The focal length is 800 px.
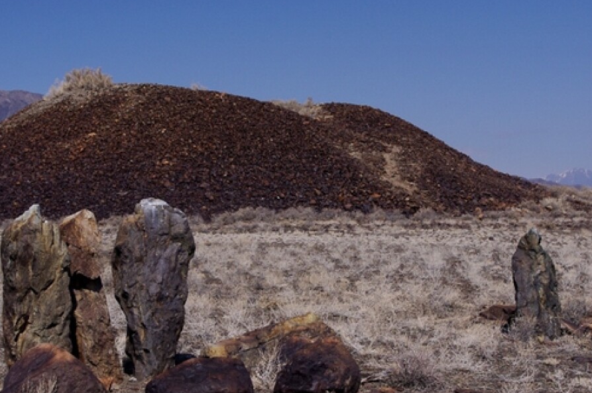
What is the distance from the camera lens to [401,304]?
12689 millimetres

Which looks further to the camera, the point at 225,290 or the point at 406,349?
the point at 225,290

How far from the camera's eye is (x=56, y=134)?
3542 centimetres

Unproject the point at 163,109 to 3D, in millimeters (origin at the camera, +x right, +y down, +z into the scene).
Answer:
(-6121, -4041, 36862)

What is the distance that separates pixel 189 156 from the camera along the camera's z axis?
32.5 m

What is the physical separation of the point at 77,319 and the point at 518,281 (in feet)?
18.9

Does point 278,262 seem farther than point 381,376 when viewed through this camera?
Yes

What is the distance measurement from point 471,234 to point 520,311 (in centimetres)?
1475

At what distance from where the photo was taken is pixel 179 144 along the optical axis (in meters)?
33.5

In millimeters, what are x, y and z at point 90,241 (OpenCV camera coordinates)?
(-2090, 458, 8124)

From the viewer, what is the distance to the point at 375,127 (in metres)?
42.1

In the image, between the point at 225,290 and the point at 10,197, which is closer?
the point at 225,290

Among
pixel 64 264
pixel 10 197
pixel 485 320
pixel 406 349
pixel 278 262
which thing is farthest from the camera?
pixel 10 197

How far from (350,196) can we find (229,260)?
1351cm

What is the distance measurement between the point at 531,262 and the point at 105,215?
1960cm

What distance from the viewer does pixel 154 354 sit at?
8149 millimetres

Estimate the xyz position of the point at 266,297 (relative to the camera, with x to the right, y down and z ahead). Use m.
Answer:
(-0.50, 1.72, 13.59)

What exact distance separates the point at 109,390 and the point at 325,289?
24.9 feet

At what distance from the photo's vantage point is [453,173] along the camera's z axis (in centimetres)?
3645

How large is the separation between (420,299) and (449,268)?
15.1 feet

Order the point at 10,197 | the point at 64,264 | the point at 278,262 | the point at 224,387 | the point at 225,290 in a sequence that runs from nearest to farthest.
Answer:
the point at 224,387 → the point at 64,264 → the point at 225,290 → the point at 278,262 → the point at 10,197

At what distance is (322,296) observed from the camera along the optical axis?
13.8m

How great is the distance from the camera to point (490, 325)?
11.0 meters
